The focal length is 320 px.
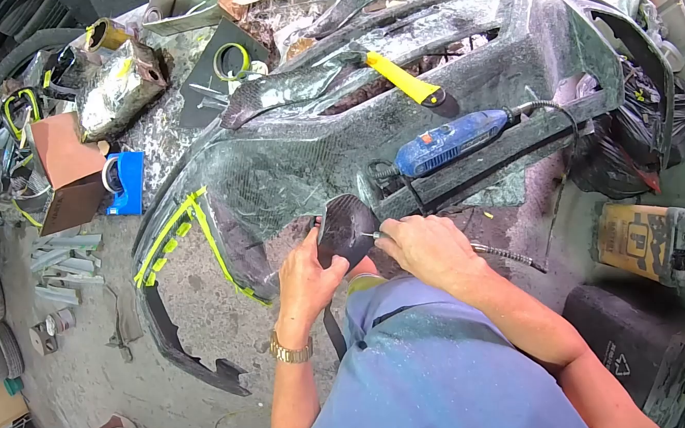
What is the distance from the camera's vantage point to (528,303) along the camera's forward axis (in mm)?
312

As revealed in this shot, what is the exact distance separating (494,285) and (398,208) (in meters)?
0.214

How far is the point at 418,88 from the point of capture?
0.407 meters

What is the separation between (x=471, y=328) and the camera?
0.361m

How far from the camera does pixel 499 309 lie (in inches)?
12.32

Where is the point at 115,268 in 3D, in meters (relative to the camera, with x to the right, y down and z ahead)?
(-1.457, 0.318, 1.628)

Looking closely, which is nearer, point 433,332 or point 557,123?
point 433,332

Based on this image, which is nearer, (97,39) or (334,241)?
(334,241)

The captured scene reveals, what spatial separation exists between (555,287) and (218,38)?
1.730 m

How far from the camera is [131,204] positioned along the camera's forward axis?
673 mm

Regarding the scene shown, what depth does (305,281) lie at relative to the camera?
1.248 ft

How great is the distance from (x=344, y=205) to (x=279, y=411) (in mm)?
295

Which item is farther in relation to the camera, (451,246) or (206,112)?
(206,112)

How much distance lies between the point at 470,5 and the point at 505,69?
0.160 meters

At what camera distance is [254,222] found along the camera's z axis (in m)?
0.551

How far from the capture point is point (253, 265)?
534 millimetres

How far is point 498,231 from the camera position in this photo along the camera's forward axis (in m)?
1.350

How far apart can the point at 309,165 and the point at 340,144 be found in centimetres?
5.7

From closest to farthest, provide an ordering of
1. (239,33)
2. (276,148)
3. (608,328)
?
(276,148)
(239,33)
(608,328)

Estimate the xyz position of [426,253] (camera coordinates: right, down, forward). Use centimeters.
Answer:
(9.5, 4.4, 34.6)

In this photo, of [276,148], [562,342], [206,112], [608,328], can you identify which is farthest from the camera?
[608,328]

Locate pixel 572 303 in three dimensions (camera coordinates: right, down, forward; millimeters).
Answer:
(1183, 431, 1266)

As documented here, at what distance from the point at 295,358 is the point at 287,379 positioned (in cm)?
3.4
